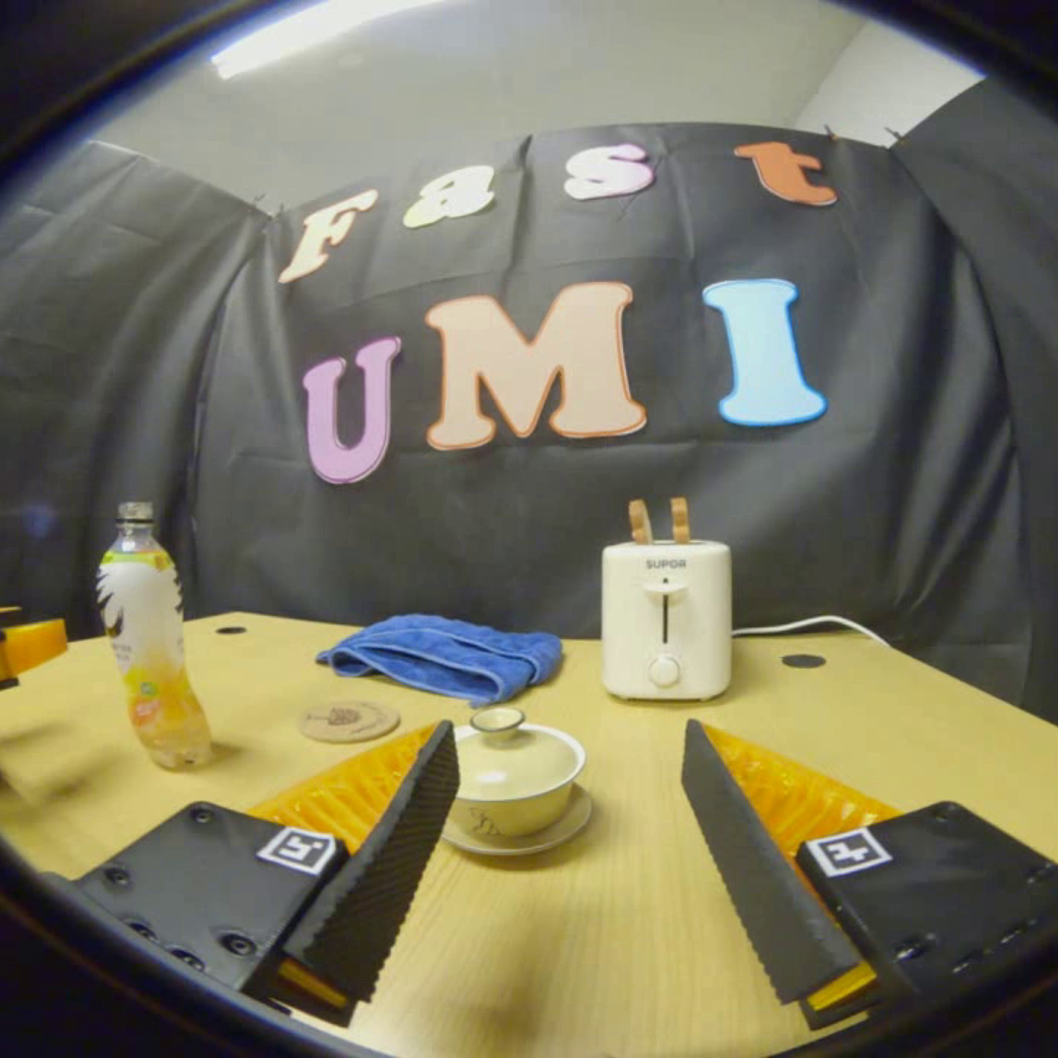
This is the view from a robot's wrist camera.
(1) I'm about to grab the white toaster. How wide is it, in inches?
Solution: 5.4 inches
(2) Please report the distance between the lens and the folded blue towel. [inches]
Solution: 21.1 inches
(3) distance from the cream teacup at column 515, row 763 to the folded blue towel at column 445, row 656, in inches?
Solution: 13.4 inches
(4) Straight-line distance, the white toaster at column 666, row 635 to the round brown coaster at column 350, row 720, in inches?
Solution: 13.2 inches
